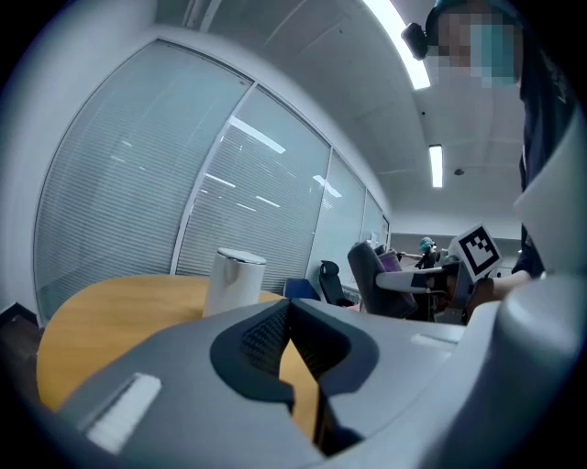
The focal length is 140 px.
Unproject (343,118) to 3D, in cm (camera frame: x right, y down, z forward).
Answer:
(84.8, -191.5, 184.0)

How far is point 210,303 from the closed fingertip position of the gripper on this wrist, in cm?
30.4

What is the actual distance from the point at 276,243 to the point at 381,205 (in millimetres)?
2918

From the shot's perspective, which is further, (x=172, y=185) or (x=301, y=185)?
(x=301, y=185)

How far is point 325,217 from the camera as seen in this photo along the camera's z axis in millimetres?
1502

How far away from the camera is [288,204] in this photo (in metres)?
1.176

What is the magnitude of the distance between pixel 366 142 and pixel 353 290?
9.457ft

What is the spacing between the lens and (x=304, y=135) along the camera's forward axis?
49.81 inches

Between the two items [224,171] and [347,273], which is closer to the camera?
[224,171]

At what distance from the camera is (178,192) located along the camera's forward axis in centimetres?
66.4

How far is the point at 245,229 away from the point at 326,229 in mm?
927

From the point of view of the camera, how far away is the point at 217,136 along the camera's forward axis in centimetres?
76.1

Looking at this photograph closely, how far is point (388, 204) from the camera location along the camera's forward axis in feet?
11.094

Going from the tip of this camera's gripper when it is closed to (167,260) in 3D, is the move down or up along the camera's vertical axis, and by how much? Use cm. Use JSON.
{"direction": "down", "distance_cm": 10.8}

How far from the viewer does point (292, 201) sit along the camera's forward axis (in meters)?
1.203

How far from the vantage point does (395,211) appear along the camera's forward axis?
11.975 ft

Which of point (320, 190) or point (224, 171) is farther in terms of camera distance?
point (320, 190)

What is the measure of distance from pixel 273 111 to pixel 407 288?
151.8 centimetres

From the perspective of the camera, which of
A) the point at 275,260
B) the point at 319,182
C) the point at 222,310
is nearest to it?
the point at 222,310

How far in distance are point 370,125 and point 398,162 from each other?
130.4cm

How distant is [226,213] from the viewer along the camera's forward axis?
0.858 m

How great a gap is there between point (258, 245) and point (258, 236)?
0.062m

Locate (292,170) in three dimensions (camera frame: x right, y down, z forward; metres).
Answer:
(-0.004, -0.566, 1.187)

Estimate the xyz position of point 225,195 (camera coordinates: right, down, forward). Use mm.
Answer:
(-446, -250, 847)

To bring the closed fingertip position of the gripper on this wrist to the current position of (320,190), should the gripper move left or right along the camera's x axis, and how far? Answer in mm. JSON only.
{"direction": "right", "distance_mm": 294}

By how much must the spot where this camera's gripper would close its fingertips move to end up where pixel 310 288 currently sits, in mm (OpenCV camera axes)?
(164, 475, 1158)

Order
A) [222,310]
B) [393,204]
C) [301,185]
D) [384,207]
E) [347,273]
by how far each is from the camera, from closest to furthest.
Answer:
[222,310] < [301,185] < [347,273] < [384,207] < [393,204]
